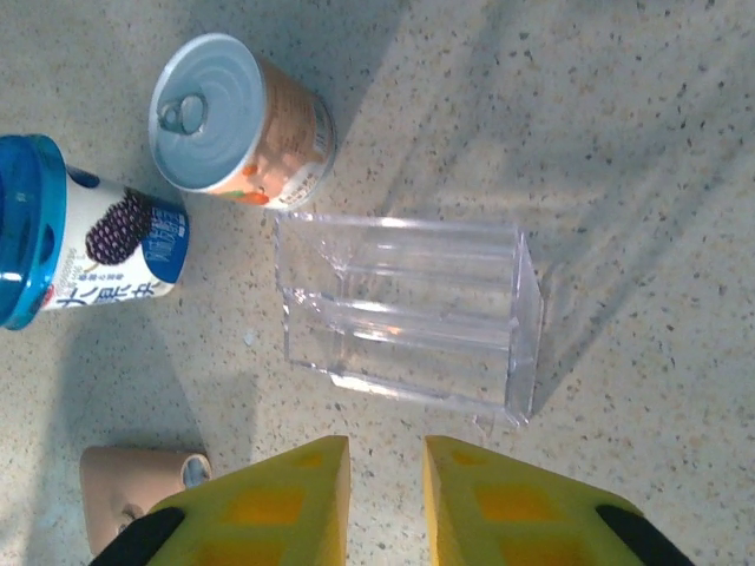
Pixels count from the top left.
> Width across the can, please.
9.6 cm.
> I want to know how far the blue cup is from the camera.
23.6 cm.
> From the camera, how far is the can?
21.2 cm.
